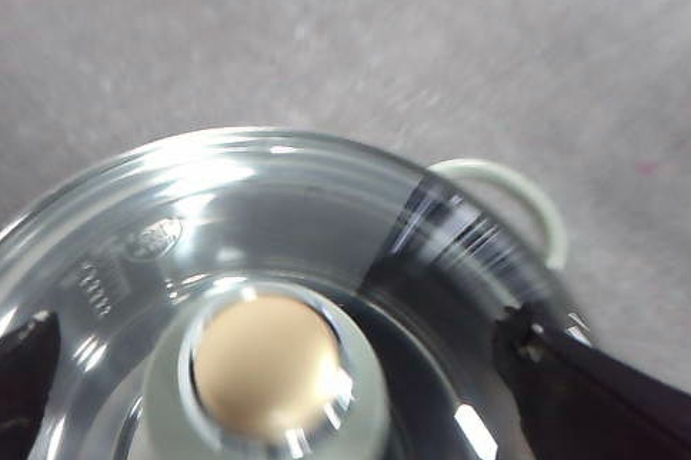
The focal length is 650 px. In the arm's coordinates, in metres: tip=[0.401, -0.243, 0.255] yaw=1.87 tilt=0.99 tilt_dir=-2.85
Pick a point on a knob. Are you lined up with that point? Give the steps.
Knob: pixel (270, 406)
Going straight down, the gripper lands at: (278, 404)
Offset right in the picture ≈ -0.002 m
Offset up in the picture ≈ 0.000 m
Picture right, in the arm's axes = (cos(yaw), sin(yaw)) = (cos(1.87), sin(1.87)) = (-0.295, 0.956)
Picture up, in the arm's axes = (-sin(yaw), cos(yaw)) = (-0.956, -0.295)
Move = offset right × picture right + offset up × picture up = -0.002 × (-0.295, 0.956) + 0.000 × (-0.956, -0.295) = (0.001, -0.002) m
Goal = tip + move = (0.401, -0.243) + (0.001, -0.002) = (0.402, -0.245) m
Length of the move = √(0.001² + (-0.002)²) = 0.002 m
Lined up (within 0.02 m)? 0.002 < 0.02, so yes
